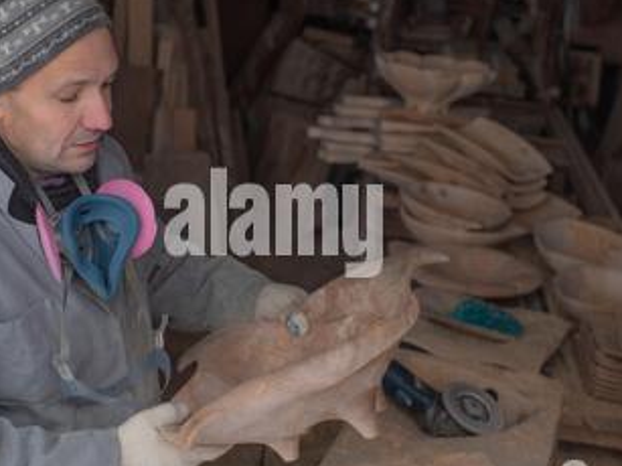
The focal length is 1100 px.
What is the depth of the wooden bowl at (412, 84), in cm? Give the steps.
Edges: (376, 67), (460, 79)
Actual span ≈ 29.2 cm
Span in pixels = sqrt((460 - 376)^2 + (79 - 67)^2) = 85 px
Depth = focal length * actual span / span in pixels = 1100 * 29.2 / 85 = 377.9 cm
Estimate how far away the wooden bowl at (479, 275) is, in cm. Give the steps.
Edges: (423, 248), (543, 274)
Actual span ≈ 31.8 cm
Span in pixels = sqrt((543 - 423)^2 + (274 - 248)^2) = 123 px
Depth = focal length * actual span / span in pixels = 1100 * 31.8 / 123 = 284.4 cm
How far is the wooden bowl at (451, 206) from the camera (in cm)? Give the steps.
Edges: (409, 185), (507, 221)
Actual span ≈ 30.2 cm
Span in pixels = sqrt((507 - 409)^2 + (221 - 185)^2) = 104 px
Depth = focal length * actual span / span in pixels = 1100 * 30.2 / 104 = 319.4 cm
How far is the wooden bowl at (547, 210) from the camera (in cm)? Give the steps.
Edges: (513, 220), (575, 206)
Actual span ≈ 19.2 cm
Span in pixels = sqrt((575 - 513)^2 + (220 - 206)^2) = 64 px
Depth = focal length * actual span / span in pixels = 1100 * 19.2 / 64 = 330.0 cm
